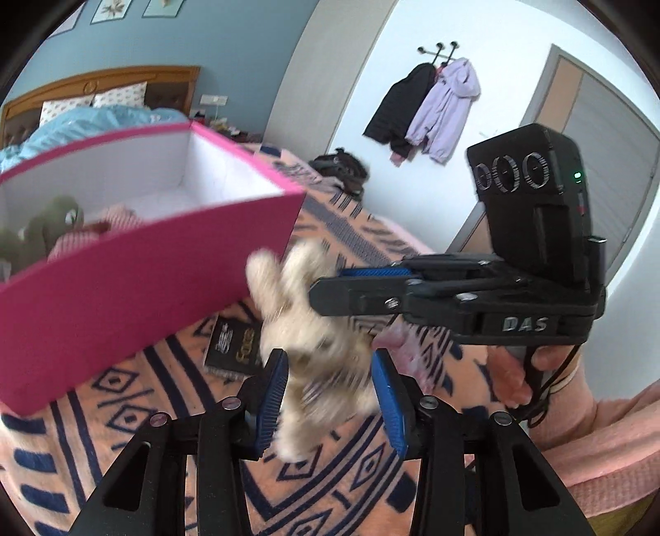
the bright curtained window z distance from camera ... Not in the image
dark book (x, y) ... (234, 346)
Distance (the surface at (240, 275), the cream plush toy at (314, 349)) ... 11.7 cm
